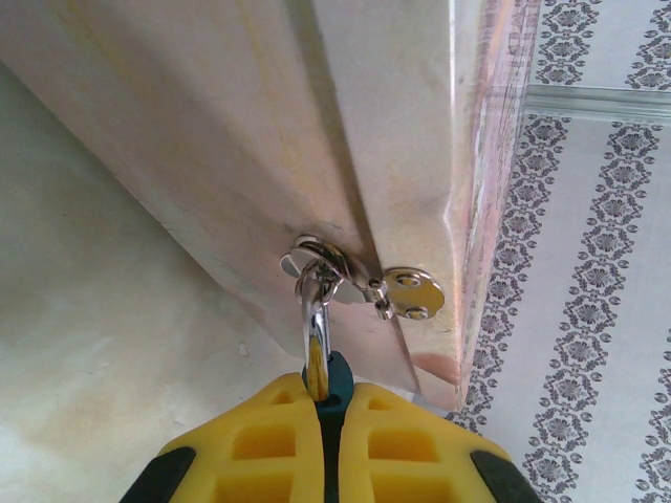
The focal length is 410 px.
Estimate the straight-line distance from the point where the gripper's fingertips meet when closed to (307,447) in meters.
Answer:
0.030

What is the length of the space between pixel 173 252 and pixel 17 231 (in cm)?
5.0

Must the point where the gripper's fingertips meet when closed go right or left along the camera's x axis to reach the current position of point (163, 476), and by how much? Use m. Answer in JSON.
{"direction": "left", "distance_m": 0.024}

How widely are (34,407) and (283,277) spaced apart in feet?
0.257

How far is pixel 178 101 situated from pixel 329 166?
0.093 feet

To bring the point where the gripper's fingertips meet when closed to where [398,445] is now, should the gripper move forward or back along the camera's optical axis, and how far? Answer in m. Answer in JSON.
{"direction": "back", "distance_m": 0.021}

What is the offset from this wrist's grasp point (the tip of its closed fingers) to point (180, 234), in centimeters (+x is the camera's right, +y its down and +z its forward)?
(-4.6, -4.1, 3.3)

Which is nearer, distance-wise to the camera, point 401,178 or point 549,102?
point 401,178

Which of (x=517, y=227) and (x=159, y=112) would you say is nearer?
(x=159, y=112)

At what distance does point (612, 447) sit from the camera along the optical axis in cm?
57.1

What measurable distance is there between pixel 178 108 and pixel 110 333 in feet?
0.291

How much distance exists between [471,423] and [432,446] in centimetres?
65.5

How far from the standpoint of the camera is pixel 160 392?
0.512 ft

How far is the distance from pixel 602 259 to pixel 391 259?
70.2cm

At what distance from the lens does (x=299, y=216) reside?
84 mm

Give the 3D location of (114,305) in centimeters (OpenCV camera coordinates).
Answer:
(-6.7, 1.6, 12.9)

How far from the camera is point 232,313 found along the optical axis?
7.21 inches

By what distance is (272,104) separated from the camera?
0.061 metres

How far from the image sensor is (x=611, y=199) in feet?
2.177

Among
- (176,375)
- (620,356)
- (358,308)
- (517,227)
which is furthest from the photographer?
(517,227)

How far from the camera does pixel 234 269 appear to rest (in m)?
0.133

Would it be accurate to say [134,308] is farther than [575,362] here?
No

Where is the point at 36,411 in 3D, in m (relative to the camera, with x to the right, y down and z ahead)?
(-0.082, 0.044, 0.115)

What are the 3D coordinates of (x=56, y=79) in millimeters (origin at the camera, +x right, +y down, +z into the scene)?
(-54, -35, 80)

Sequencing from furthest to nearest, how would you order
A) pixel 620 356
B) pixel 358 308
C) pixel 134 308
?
pixel 620 356 > pixel 134 308 > pixel 358 308

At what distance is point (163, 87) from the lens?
6.9 cm

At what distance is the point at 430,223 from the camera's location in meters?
0.068
